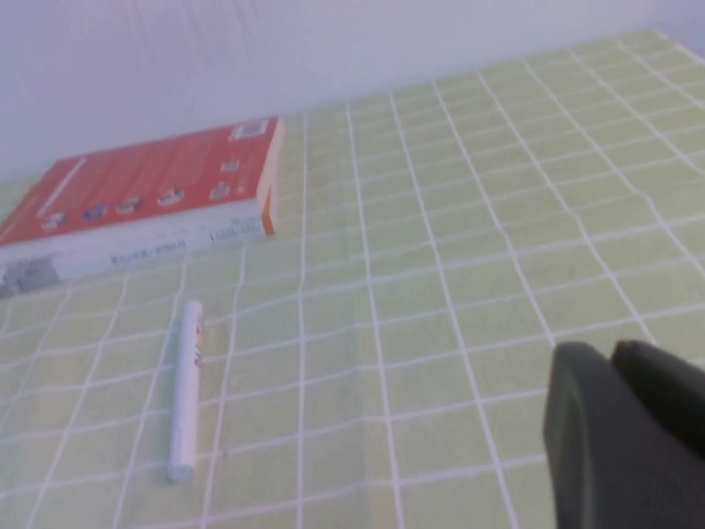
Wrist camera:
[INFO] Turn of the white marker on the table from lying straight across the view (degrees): 81°
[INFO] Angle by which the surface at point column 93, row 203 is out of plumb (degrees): 89°
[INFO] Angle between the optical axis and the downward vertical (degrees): 57°
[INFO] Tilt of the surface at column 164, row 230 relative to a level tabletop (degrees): 80°
